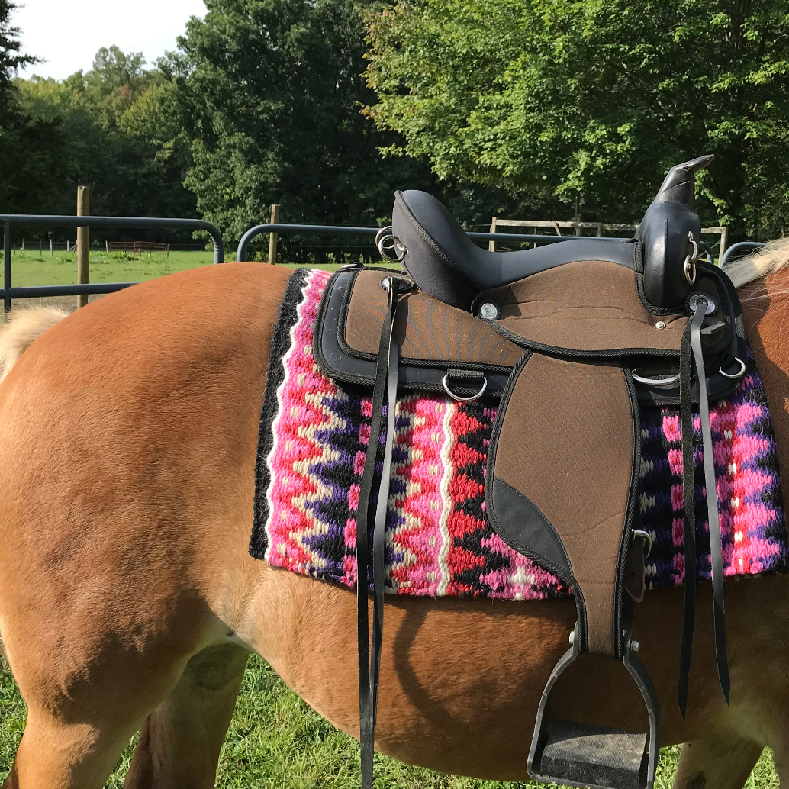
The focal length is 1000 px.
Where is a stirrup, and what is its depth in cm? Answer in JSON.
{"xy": [597, 742], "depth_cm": 140.8}
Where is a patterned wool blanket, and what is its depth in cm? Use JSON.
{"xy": [455, 482], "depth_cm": 140.9}
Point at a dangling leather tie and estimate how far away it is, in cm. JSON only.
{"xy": [378, 544], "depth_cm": 137.0}
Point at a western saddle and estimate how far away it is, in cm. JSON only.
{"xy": [548, 394], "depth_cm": 142.9}
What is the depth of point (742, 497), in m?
1.396
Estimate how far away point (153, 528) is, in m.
1.432
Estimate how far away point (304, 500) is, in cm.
141.4
